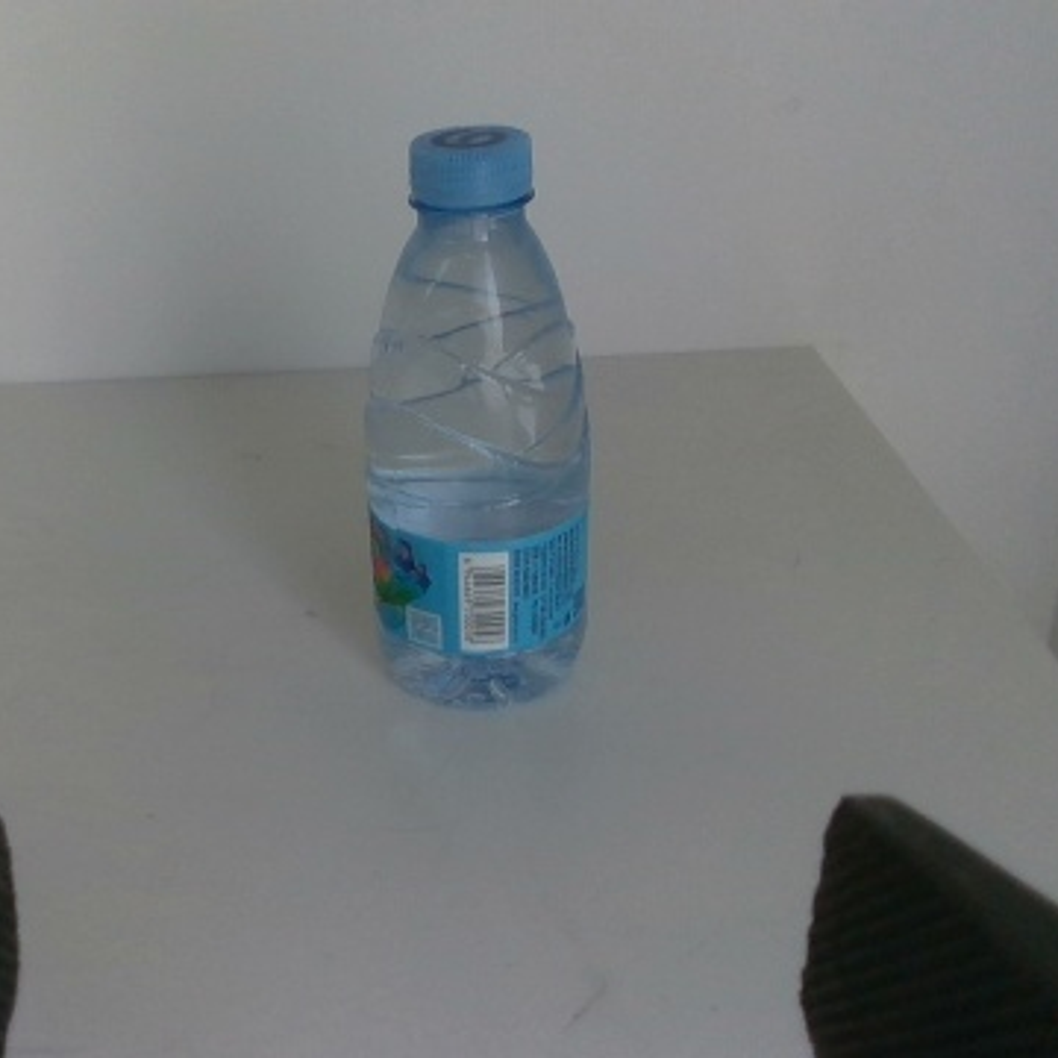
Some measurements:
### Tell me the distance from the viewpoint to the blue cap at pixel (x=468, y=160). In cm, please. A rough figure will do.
32cm

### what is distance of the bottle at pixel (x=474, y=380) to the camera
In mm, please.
353mm

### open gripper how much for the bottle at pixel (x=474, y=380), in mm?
62mm

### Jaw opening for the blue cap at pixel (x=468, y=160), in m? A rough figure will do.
0.03m

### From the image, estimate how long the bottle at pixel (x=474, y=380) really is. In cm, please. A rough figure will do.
17cm

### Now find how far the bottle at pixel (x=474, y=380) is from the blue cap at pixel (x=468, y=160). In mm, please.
58mm

